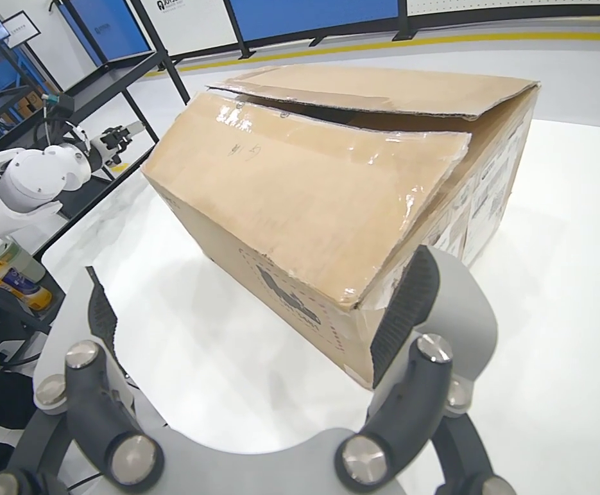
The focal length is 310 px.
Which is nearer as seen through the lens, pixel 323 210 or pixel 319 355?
pixel 323 210

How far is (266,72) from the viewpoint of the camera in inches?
14.17

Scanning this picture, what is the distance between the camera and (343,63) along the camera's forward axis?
2.17m

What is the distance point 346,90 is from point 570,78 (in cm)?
183.6

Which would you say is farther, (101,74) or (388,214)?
(101,74)

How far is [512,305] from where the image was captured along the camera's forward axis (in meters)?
0.31

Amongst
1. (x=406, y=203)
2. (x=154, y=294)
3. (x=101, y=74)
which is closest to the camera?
(x=406, y=203)

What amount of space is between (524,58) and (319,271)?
2.12 meters

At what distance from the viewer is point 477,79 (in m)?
0.25

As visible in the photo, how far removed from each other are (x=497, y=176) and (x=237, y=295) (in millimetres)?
300

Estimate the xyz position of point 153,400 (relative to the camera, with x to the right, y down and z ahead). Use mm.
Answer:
(-167, 176, 337)

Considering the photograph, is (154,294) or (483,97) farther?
(154,294)

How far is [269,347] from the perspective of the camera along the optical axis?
345mm

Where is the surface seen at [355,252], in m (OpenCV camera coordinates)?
(0.029, 0.006, 0.185)

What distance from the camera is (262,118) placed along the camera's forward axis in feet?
0.91

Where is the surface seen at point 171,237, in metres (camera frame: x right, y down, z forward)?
(-0.220, -0.009, 0.500)

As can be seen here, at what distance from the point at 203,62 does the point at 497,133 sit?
3.57 m

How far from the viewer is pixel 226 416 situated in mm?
312

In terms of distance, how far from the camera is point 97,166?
0.53 metres

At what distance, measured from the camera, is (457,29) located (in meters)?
2.03

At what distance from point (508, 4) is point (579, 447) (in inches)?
95.85

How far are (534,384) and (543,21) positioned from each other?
2456mm

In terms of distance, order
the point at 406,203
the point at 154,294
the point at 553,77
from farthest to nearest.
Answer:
the point at 553,77, the point at 154,294, the point at 406,203
